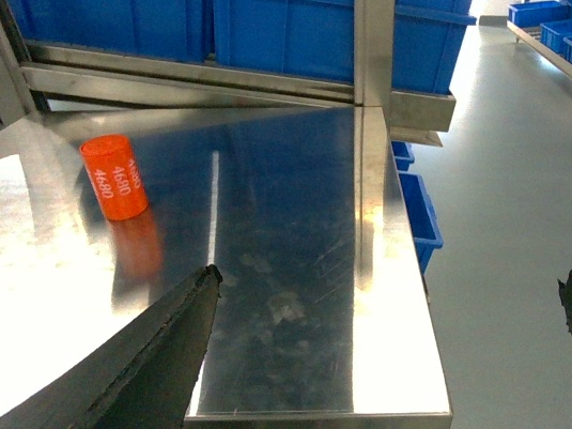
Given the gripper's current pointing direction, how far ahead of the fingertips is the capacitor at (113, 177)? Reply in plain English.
Along where the gripper points, the separation between its tips and the capacitor at (113, 177) is 308 mm.
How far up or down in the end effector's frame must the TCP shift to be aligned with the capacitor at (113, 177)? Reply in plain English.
The up/down offset of the capacitor at (113, 177) from the tool axis, in the gripper frame, is 149 mm down.
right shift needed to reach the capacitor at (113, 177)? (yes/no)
no
